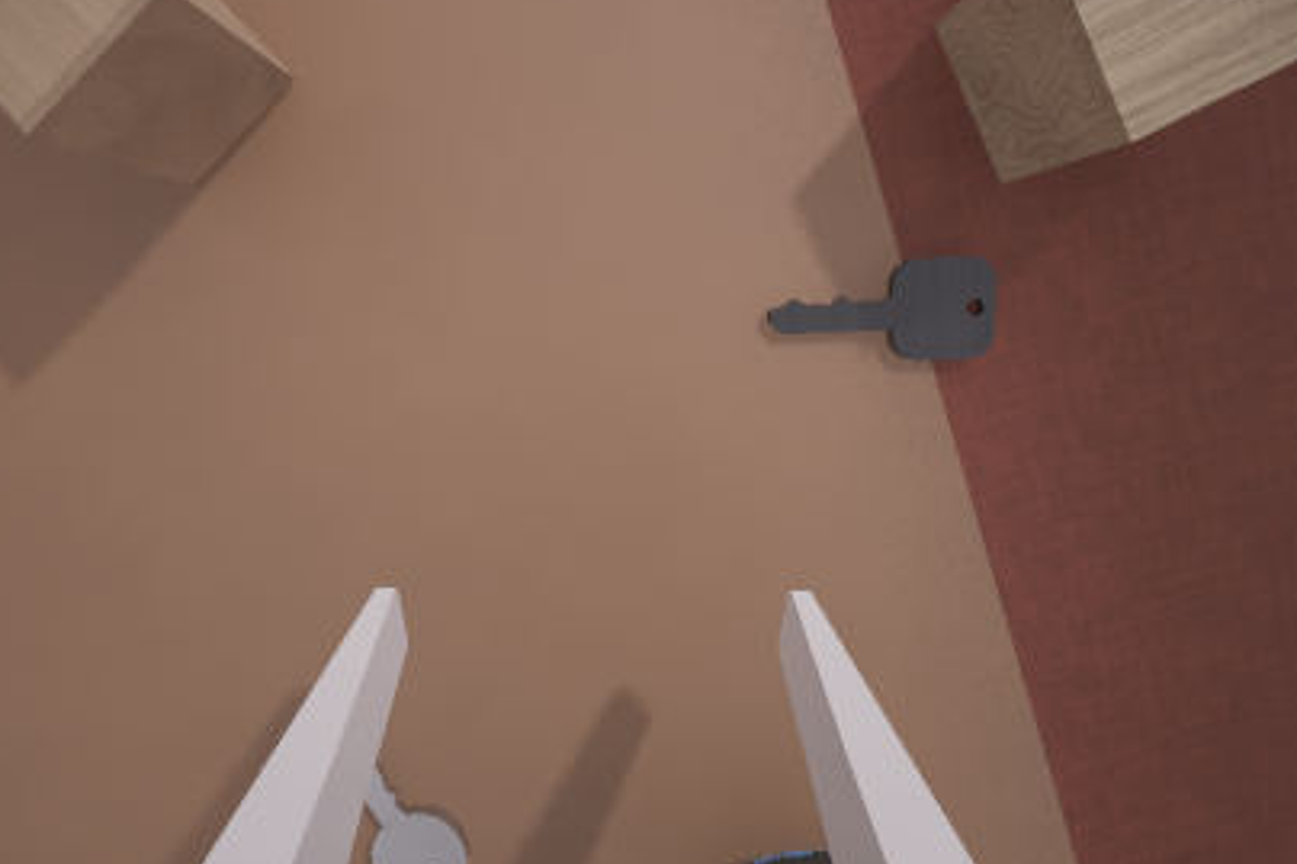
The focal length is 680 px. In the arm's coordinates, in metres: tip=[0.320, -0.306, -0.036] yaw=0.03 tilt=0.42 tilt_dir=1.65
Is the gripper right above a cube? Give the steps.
Cube: at (1144, 8)
Spot straight below the gripper: (597, 552)
Error right in the image ≈ 0.090 m
Error up in the image ≈ 0.108 m
Image right, in the arm's axes = (cos(yaw), sin(yaw)) = (cos(0.03), sin(0.03)) = (1.000, 0.030)
Image up, in the arm's axes = (-sin(yaw), cos(yaw)) = (-0.030, 1.000)
Move = error right × image right + error up × image up = 0.090 × (1.000, 0.030) + 0.108 × (-0.030, 1.000) = (0.087, 0.111) m
Target = tip + move = (0.320, -0.306) + (0.087, 0.111) = (0.407, -0.195) m
Distance to move = √(0.087² + 0.111²) = 0.141 m
Lined up (within 0.02 m)? 0.141 ≥ 0.02, so no
